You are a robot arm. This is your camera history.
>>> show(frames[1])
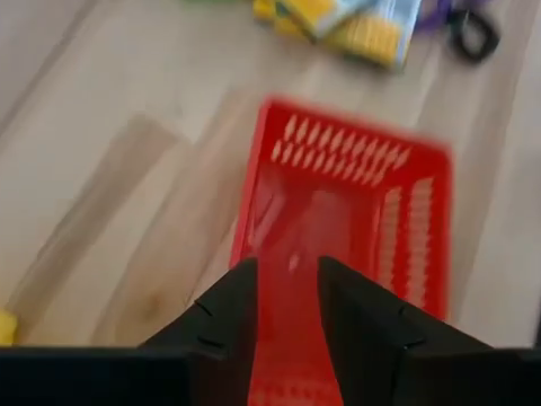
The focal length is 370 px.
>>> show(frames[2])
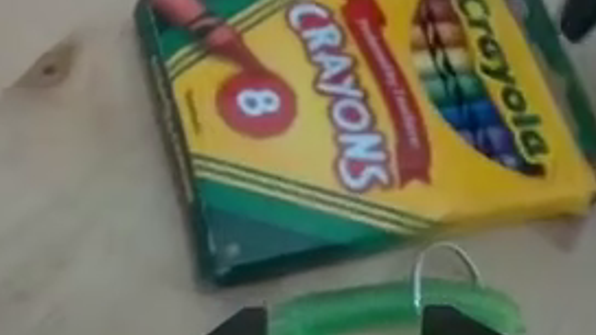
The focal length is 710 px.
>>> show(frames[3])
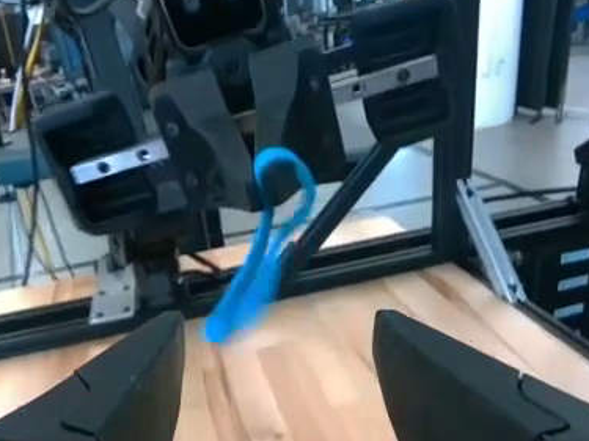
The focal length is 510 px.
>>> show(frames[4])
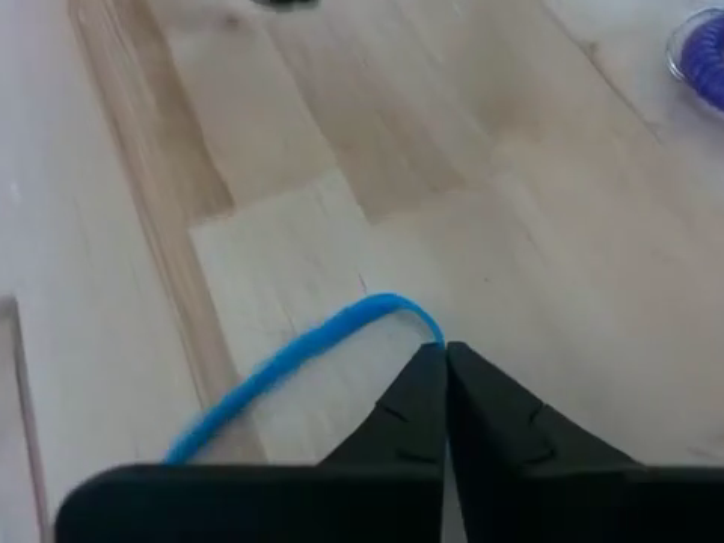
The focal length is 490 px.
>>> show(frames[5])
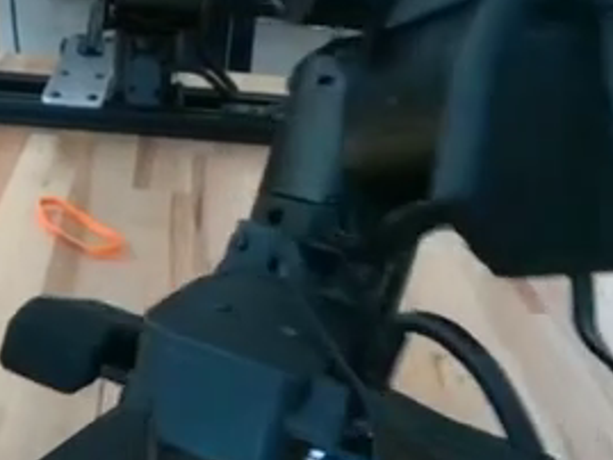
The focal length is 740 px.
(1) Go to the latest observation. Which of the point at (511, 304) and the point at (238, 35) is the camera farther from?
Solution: point at (238, 35)
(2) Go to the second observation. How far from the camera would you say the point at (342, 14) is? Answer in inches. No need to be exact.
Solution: 7
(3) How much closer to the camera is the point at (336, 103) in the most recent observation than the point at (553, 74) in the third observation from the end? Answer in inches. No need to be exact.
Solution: 158
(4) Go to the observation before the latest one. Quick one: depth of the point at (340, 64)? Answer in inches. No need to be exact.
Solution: 6
